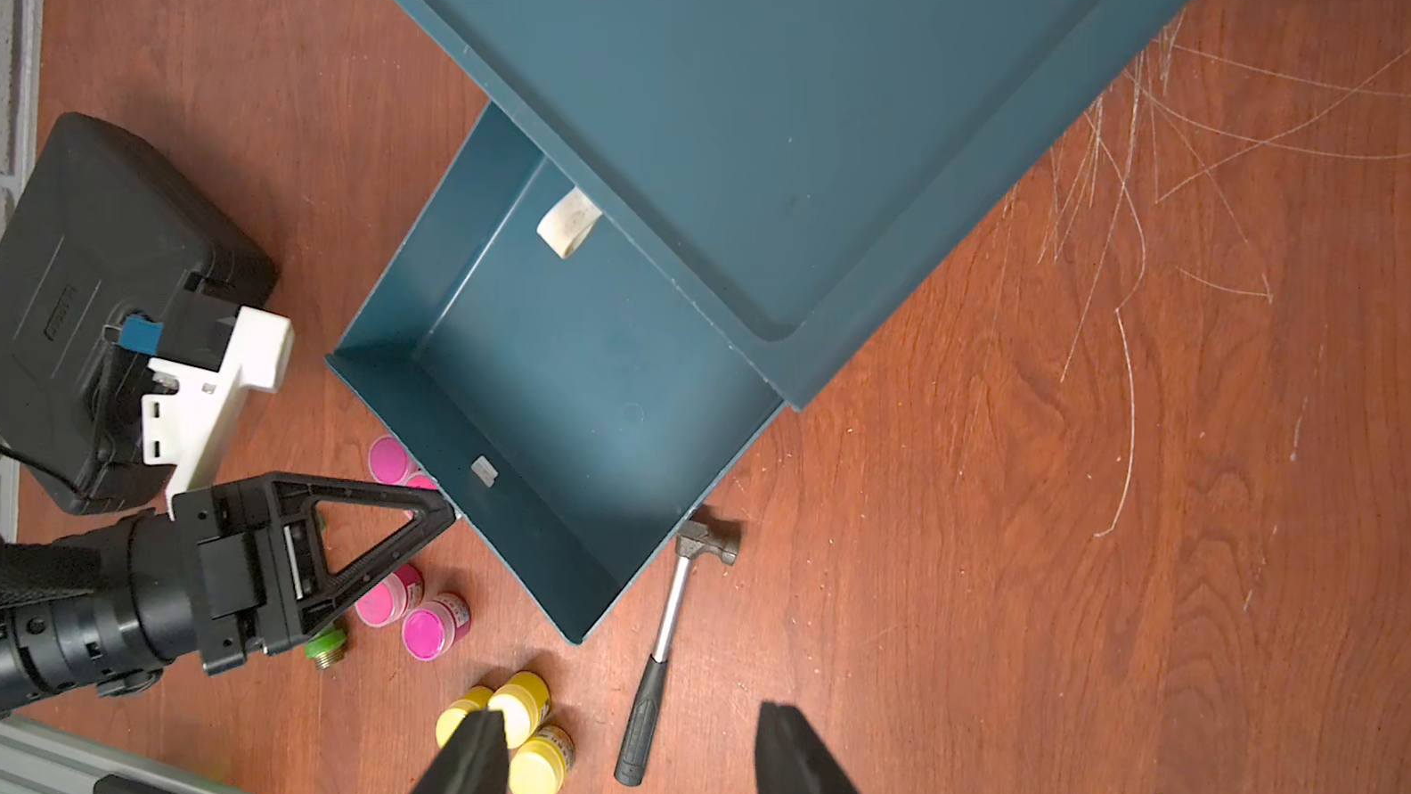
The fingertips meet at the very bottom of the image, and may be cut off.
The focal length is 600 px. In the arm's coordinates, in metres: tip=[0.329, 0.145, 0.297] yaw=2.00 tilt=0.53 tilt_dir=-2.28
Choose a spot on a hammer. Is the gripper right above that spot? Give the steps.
Hammer: at (714, 542)
Going straight down, the gripper lands at: (749, 502)
Offset right in the image ≈ -0.020 m
Offset up in the image ≈ -0.022 m
Image right, in the arm's axes = (cos(yaw), sin(yaw)) = (cos(2.00), sin(2.00)) = (-0.416, 0.909)
Image up, in the arm's axes = (-sin(yaw), cos(yaw)) = (-0.909, -0.416)
Move = offset right * image right + offset up * image up = -0.020 * (-0.416, 0.909) + (-0.022) * (-0.909, -0.416) = (0.028, -0.009) m
New position = tip + move = (0.329, 0.145) + (0.028, -0.009) = (0.357, 0.136) m
Distance to move = sqrt(0.028^2 + (-0.009)^2) = 0.029 m
Lined up (within 0.02 m)? 0.029 >= 0.02, so no
